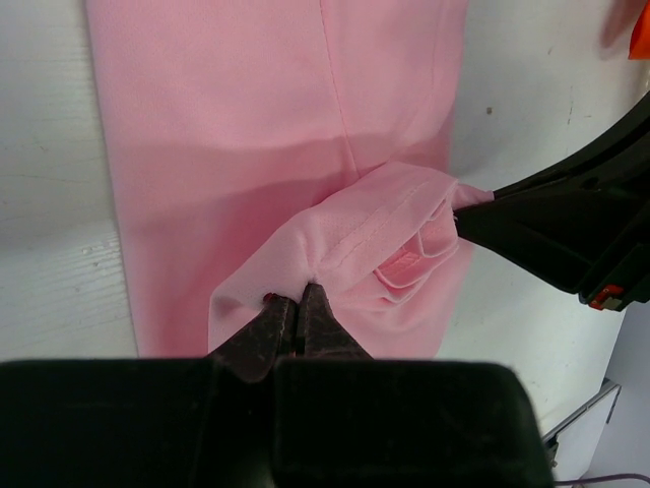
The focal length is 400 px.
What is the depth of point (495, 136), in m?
0.299
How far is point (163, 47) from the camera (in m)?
0.164
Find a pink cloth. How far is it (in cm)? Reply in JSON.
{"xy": [247, 111], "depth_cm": 18.5}
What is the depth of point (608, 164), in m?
0.186
